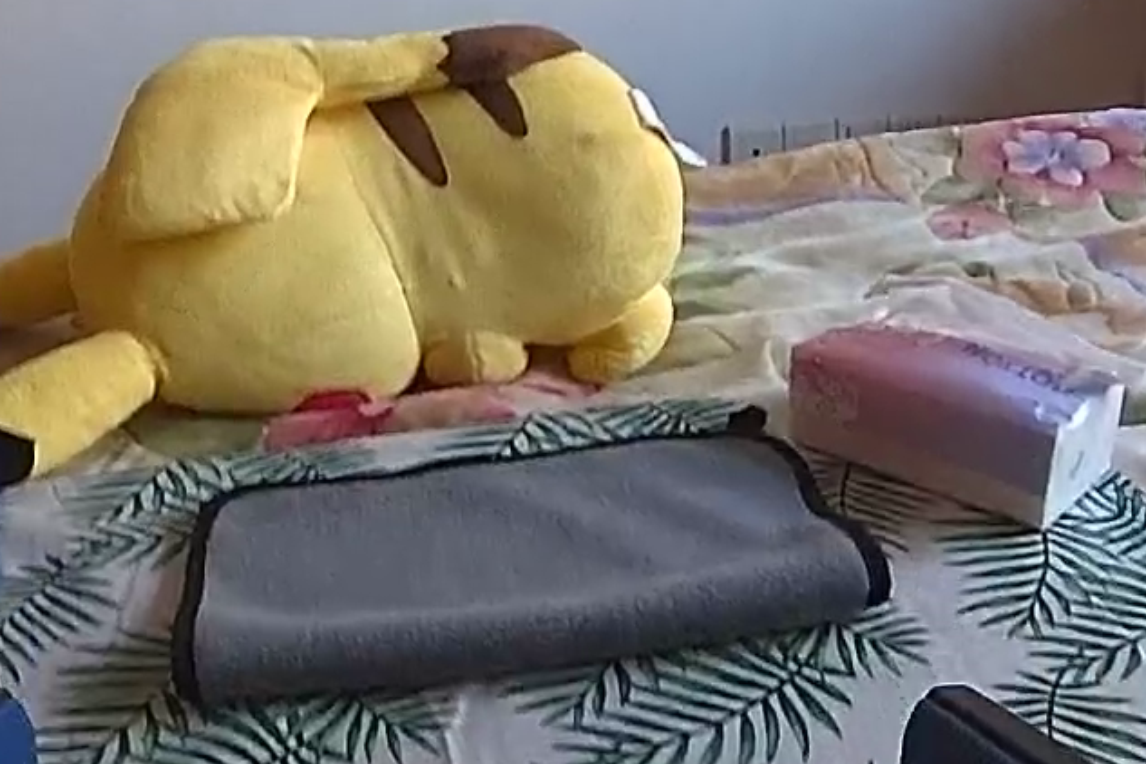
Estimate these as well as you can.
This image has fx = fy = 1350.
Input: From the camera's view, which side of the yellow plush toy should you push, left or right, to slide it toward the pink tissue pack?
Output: left
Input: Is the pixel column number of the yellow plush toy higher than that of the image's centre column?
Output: no
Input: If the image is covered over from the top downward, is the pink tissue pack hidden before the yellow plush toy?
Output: no
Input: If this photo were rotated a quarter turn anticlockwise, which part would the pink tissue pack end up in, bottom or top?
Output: top
